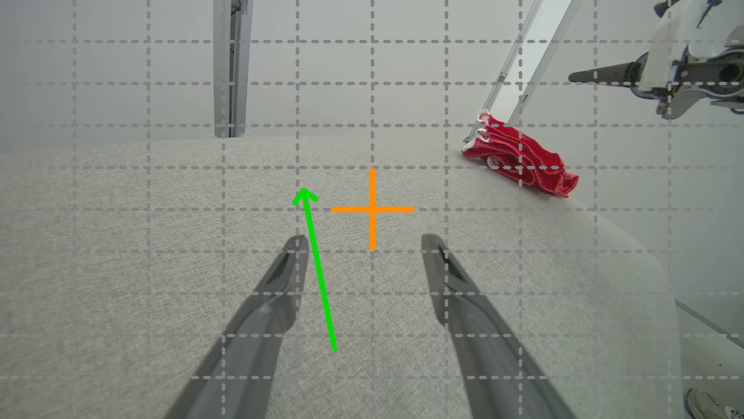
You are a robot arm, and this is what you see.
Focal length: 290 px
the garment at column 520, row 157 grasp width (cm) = 7
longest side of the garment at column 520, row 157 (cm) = 18
